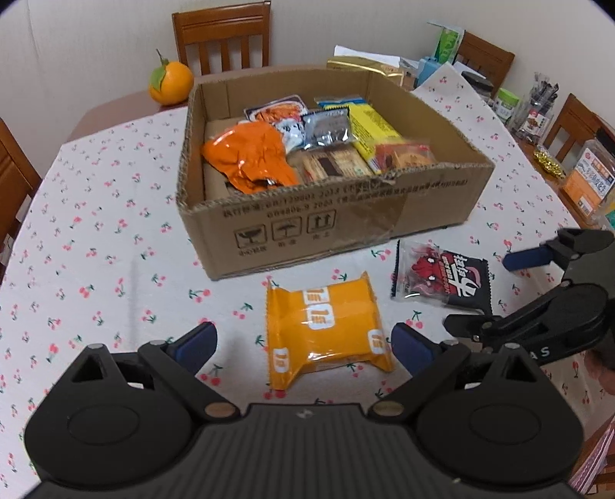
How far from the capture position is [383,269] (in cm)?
22.5

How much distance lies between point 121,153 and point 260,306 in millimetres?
302

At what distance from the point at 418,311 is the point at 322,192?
11.7 cm

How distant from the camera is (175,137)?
331 mm

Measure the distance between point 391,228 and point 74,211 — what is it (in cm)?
34.1

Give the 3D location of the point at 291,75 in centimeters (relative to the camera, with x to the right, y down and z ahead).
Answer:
(-1.7, -23.9, 31.9)

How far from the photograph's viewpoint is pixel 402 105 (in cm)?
30.5

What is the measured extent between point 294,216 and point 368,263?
82 millimetres

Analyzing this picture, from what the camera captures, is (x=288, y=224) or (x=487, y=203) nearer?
(x=288, y=224)

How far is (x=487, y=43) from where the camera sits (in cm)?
86.1

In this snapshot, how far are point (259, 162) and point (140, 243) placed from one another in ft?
0.425

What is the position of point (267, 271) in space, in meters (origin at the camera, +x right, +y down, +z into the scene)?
(-0.028, 0.010, 0.219)

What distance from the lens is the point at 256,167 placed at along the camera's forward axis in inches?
9.04

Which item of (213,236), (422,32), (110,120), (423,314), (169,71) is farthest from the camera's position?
(422,32)

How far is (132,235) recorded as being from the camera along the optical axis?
9.17 inches

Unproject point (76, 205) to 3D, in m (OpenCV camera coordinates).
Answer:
(-0.271, -0.061, 0.256)

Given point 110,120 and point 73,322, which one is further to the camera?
point 110,120

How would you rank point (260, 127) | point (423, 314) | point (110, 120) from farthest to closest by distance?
point (110, 120) → point (260, 127) → point (423, 314)

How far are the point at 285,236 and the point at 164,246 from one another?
0.114m

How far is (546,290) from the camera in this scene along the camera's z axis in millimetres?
217

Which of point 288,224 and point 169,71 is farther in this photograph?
point 169,71

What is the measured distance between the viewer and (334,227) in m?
0.200

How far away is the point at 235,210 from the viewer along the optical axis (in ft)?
0.523
